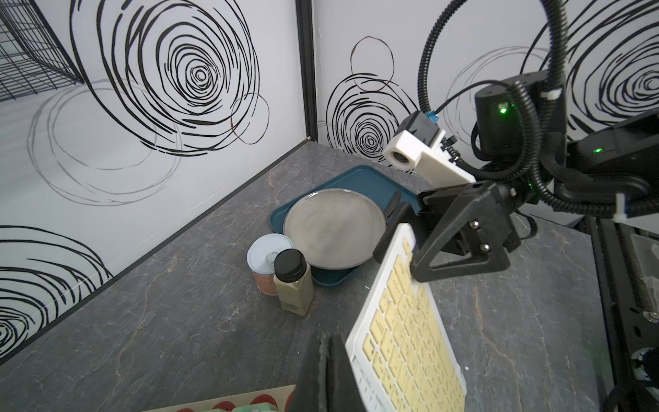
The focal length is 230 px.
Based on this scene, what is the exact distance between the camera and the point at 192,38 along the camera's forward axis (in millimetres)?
428

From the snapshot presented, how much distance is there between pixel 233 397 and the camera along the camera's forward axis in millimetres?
274

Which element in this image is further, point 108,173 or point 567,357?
point 108,173

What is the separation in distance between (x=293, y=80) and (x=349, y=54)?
169 mm

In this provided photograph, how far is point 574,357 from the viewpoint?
31.4cm

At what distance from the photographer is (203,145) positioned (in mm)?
513

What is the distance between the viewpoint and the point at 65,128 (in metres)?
0.338

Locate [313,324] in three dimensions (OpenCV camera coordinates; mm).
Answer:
(-21, 168, 355)

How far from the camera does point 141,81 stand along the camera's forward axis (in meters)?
0.390

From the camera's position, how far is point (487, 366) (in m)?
0.309

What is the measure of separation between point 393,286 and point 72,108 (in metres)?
0.493

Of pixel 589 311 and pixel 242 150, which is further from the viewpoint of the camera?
pixel 242 150

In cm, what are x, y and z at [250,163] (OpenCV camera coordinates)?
(-21.2, -11.3, 63.2)

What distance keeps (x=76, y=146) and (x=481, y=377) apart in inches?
25.94

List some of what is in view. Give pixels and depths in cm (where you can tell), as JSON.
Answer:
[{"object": "grey plate", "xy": [335, 229], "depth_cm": 47.1}, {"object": "can", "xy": [268, 256]}, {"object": "spice bottle", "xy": [292, 282], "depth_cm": 30.2}, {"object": "blue tray", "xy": [371, 179], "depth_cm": 59.2}]

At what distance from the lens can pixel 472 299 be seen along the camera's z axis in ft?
1.224

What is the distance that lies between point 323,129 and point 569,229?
0.660m

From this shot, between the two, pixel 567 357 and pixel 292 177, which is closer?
pixel 567 357
